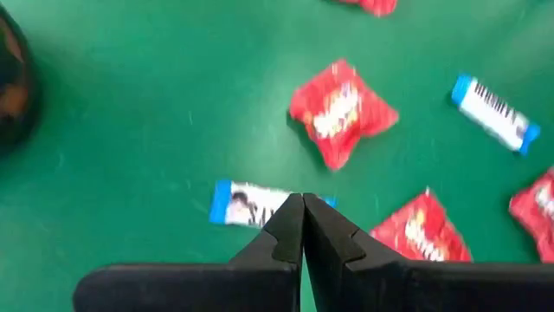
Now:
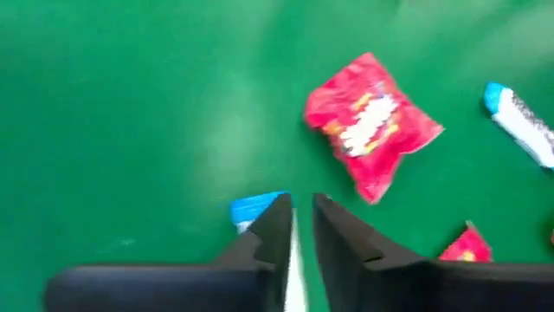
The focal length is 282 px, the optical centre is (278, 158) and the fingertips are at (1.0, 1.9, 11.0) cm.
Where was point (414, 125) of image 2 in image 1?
[372, 114]
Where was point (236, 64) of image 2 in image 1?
[240, 71]
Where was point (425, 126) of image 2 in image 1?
[383, 114]
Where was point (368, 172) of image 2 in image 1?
[334, 149]
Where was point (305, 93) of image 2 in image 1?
[291, 92]
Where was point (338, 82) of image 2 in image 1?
[316, 83]
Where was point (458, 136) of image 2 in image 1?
[421, 121]
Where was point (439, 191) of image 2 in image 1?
[398, 164]
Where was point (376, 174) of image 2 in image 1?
[339, 151]
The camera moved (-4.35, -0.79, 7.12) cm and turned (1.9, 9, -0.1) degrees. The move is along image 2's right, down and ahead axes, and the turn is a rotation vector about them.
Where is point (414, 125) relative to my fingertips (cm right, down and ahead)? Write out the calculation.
In image 1: (372, 114)
Lens distortion: small
Corrected for the turn = (372, 114) rotated by (-1.9, -9, 0.1) degrees = (325, 125)
Parallax in x = 325 - 414 = -89 px
Pixels from centre = 325 - 278 = 47 px
Depth = (focal length * move right - pixels from centre * move ahead) / parallax = (282 * (-4.35) - 47 * 7.12) / (-89) = (-1226.7 - 334.64) / (-89) = -1561.34 / (-89) = 17.5 cm
Right of the camera = (x - centre x) * depth / focal length = (414 - 278) * 17.5 / 282 = 8.4 cm
Down from the camera = (y - centre y) * depth / focal length = (125 - 158) * 17.5 / 282 = -2.0 cm
Offset = (right, down, depth) - fingertips = (8.4, -2.0, 17.5) - (1.0, 1.9, 11.0) = (7.4, -3.9, 6.5) cm
Is that point where the fingertips would close? no
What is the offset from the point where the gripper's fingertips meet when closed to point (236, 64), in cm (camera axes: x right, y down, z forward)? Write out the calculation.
In image 1: (240, 71)
Lens distortion: small
Corrected for the turn = (240, 71) rotated by (-1.9, -9, 0.1) degrees = (194, 78)
Parallax in x = 194 - 236 = -42 px
Pixels from centre = 194 - 278 = -84 px
Depth = (focal length * move right - pixels from centre * move ahead) / parallax = (282 * (-4.35) - (-84) * 7.12) / (-42) = (-1226.7 - (-598.08)) / (-42) = -628.62 / (-42) = 15.0 cm
Right of the camera = (x - centre x) * depth / focal length = (236 - 278) * 15.0 / 282 = -2.2 cm
Down from the camera = (y - centre y) * depth / focal length = (64 - 158) * 15.0 / 282 = -5.0 cm
Offset = (right, down, depth) - fingertips = (-2.2, -5.0, 15.0) - (1.0, 1.9, 11.0) = (-3.2, -6.9, 4.0) cm
Is that point where the fingertips would close? no
